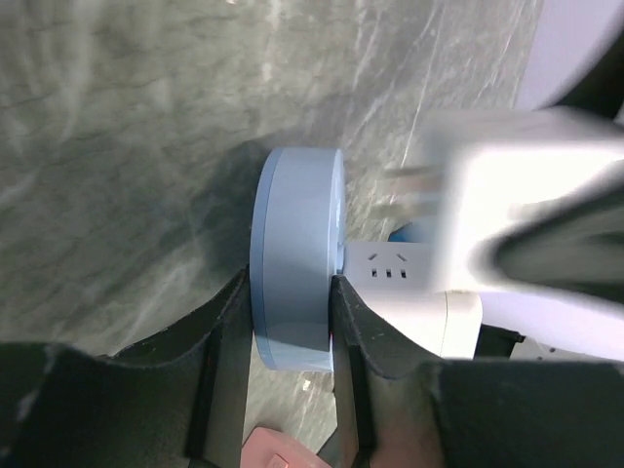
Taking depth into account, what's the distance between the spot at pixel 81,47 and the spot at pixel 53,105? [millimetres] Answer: 19
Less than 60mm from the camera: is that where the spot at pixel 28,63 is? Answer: Nope.
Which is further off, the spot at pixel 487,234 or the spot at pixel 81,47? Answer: spot at pixel 487,234
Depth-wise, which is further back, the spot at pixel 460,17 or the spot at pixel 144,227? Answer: spot at pixel 460,17
